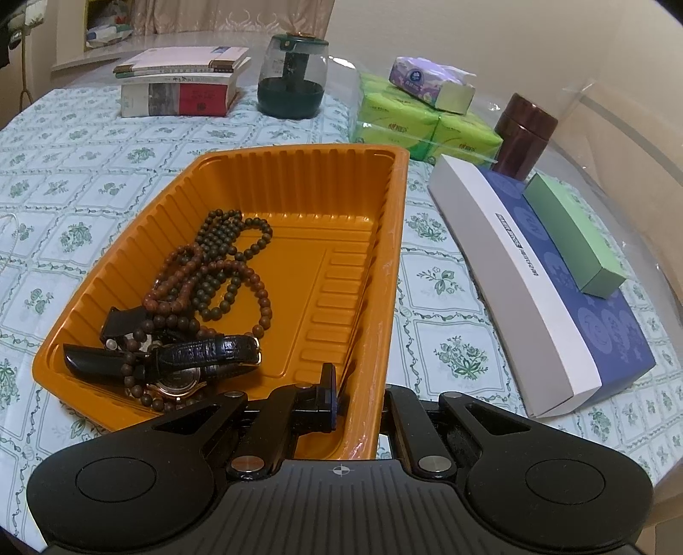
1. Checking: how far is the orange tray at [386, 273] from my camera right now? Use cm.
The range from the camera to the orange tray at [386, 273] is 13.9 centimeters.
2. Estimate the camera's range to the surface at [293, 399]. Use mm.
The distance from the camera to the surface at [293, 399] is 87 millimeters.
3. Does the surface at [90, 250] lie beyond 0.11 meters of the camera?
Yes
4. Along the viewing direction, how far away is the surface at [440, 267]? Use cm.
In this image, the depth of the surface at [440, 267] is roughly 32.7 centimeters.
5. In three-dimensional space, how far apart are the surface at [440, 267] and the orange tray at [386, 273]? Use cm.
The orange tray at [386, 273] lies at a distance from the surface at [440, 267] of about 20.7 centimeters.
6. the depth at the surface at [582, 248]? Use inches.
In this image, the depth of the surface at [582, 248] is roughly 11.6 inches.
